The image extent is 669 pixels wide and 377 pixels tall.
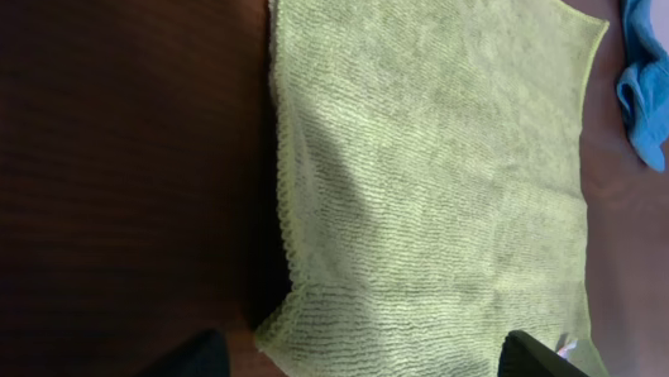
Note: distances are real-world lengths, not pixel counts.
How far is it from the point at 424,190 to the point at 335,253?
0.199ft

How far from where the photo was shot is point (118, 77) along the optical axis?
0.340ft

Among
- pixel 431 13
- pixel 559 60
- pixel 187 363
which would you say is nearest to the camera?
pixel 187 363

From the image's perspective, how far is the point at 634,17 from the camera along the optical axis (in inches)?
20.16

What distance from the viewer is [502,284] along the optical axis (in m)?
0.217

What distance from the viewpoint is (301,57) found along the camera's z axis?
13.9cm

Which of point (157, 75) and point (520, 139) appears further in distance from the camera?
point (520, 139)

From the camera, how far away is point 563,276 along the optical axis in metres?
0.280

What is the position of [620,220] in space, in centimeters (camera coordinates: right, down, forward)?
(31.3, 3.5, 42.6)

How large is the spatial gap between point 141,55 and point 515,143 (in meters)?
0.210

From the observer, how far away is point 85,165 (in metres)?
0.097

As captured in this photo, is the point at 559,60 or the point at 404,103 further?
the point at 559,60

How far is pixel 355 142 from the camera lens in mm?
151

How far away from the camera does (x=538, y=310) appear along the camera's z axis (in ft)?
0.803

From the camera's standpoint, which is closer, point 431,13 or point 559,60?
point 431,13

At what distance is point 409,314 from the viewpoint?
0.159m

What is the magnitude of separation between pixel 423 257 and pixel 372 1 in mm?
107

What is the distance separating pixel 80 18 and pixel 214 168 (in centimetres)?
4.6

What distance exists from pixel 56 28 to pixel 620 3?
0.653m

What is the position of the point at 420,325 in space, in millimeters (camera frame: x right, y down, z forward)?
(35, 56, 164)

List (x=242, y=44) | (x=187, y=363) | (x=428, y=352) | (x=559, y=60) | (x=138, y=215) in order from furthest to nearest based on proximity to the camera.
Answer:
(x=559, y=60), (x=428, y=352), (x=242, y=44), (x=138, y=215), (x=187, y=363)

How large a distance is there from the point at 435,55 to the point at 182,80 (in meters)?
0.124

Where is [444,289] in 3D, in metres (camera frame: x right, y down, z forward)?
(0.049, 0.045, 0.179)
